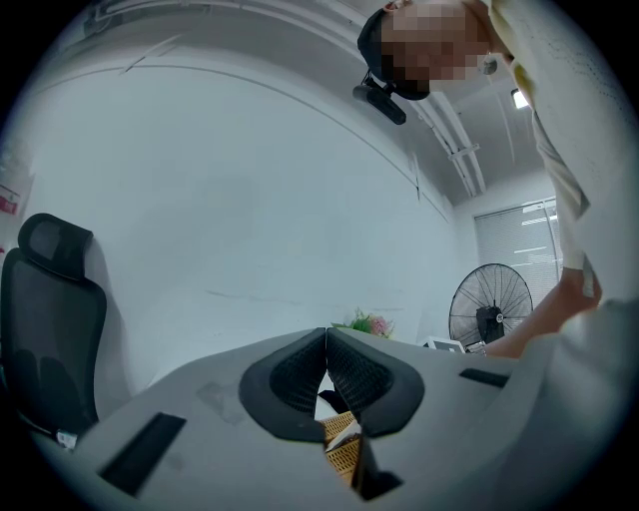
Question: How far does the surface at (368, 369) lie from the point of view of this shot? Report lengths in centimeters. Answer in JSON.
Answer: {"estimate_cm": 6.1}

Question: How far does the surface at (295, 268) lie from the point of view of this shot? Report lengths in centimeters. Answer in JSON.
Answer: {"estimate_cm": 55.0}

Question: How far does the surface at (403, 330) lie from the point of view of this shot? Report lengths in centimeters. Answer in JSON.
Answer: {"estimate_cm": 85.7}

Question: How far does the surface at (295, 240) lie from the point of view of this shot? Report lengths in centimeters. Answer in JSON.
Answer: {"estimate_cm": 56.4}

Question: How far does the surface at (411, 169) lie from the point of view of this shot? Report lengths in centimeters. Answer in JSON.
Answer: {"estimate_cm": 128.9}

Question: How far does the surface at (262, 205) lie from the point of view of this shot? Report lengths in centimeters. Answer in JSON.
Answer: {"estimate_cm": 51.3}

